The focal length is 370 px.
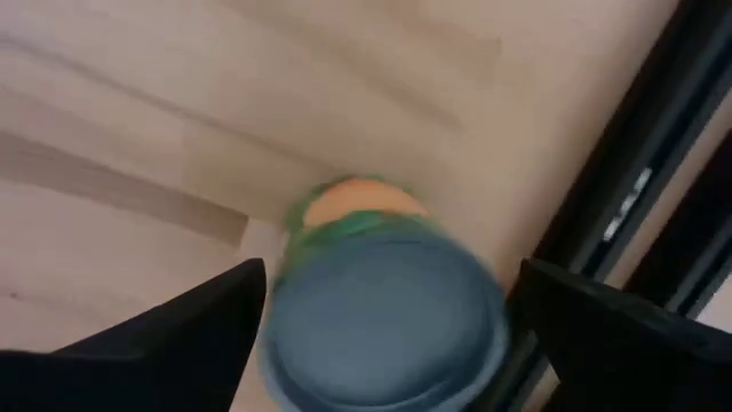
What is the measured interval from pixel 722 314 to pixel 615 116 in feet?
0.373

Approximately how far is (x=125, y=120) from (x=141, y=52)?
0.076ft

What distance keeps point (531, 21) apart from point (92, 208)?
172 millimetres

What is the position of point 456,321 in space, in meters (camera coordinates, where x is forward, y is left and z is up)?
(0.107, -0.027, -0.033)

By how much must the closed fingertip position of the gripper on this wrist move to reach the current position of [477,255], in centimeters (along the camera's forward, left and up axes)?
(4.9, -3.8, -0.2)

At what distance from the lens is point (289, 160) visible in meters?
0.136

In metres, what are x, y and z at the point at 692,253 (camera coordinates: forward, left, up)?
(0.158, -0.142, -0.019)

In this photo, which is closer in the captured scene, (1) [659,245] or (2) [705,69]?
(2) [705,69]

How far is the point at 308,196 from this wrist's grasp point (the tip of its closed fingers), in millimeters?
51

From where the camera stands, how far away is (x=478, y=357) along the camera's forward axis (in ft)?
0.364

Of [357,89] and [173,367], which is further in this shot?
[357,89]

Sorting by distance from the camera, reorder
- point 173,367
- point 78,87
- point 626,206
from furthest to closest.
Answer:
1. point 626,206
2. point 78,87
3. point 173,367

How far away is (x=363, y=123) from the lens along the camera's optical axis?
0.136m

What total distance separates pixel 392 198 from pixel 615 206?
9.2cm

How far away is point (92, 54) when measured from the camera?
117mm

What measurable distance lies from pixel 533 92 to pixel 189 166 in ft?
0.432

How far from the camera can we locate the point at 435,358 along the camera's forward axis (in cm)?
10.9

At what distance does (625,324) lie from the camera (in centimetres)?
6.9

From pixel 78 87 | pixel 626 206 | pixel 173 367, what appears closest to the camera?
pixel 173 367

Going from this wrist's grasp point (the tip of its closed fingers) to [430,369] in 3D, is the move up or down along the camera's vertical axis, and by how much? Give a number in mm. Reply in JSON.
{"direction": "down", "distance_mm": 29}

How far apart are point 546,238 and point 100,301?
0.183 meters

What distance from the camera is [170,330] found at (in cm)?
6.4

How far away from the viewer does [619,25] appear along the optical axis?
140 mm

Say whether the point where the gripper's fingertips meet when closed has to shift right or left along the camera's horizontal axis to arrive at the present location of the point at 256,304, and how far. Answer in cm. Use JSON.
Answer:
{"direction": "left", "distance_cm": 3.9}

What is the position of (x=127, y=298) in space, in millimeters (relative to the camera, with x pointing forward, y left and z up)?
(141, 91, -35)

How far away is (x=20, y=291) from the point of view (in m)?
0.135

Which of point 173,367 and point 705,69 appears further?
point 705,69
